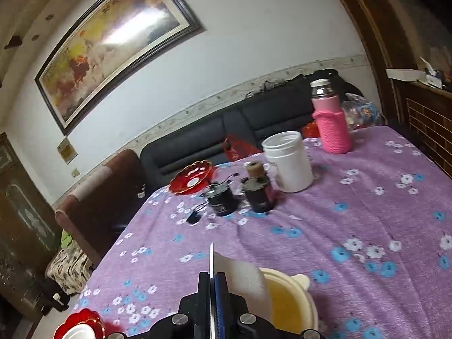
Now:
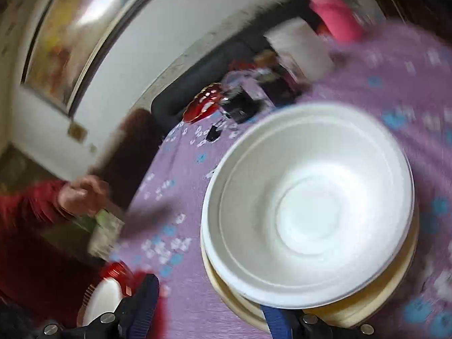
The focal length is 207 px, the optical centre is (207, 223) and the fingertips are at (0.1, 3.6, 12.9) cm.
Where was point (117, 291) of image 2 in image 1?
[91, 338]
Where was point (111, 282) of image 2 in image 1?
[86, 329]
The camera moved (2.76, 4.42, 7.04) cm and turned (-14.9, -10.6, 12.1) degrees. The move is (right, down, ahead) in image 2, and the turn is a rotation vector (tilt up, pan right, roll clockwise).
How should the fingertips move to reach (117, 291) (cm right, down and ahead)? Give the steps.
Match in image 1: (91, 338)
Lens distortion: too large to triangulate
Depth by eye ≈ 25.0 cm
Right of the camera ≈ -12.2 cm
Down from the camera ≈ 9.2 cm
From the fingertips = (right, down, depth) - fingertips = (-12.2, 9.2, 25.0) - (0.1, 3.6, 12.9) = (-12.3, 5.6, 12.1) cm
Between the fingers? no
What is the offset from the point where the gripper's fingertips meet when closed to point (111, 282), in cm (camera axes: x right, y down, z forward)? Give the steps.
Match in image 1: (86, 329)
Lens distortion: too large to triangulate
Depth by eye ≈ 28.4 cm
Right of the camera ≈ -14.7 cm
Down from the camera ≈ 9.1 cm
From the fingertips = (right, down, depth) - fingertips = (-14.7, 9.1, 28.4) - (0.1, 3.6, 12.9) = (-14.8, 5.5, 15.5) cm
Between the fingers? no
